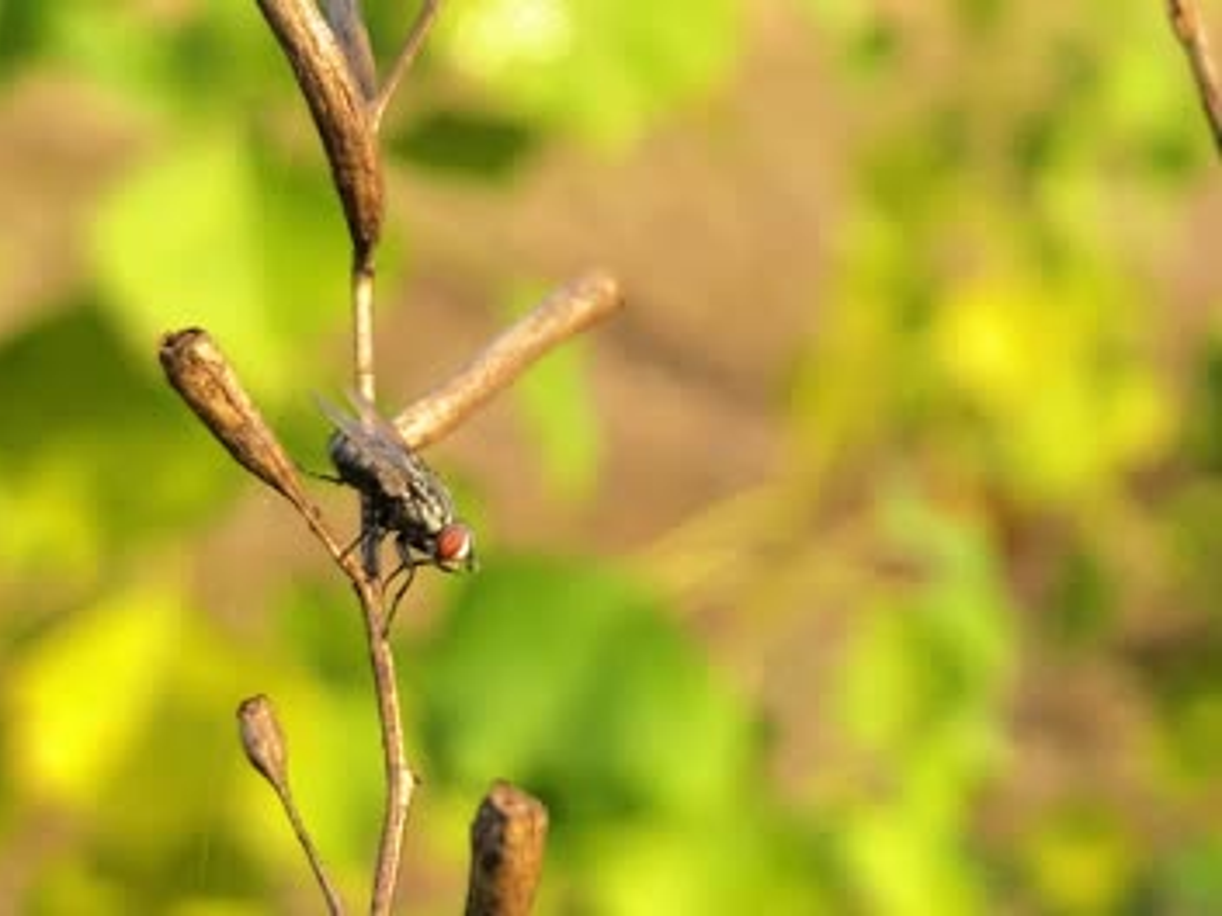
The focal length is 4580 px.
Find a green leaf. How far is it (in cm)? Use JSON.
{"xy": [581, 695], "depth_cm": 48.7}
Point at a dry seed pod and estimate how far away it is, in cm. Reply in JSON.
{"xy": [227, 407], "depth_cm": 16.7}
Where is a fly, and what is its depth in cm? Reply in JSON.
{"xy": [397, 497], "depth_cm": 18.0}
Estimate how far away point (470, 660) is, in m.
0.486
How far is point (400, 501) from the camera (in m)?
0.180
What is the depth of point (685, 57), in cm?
48.6
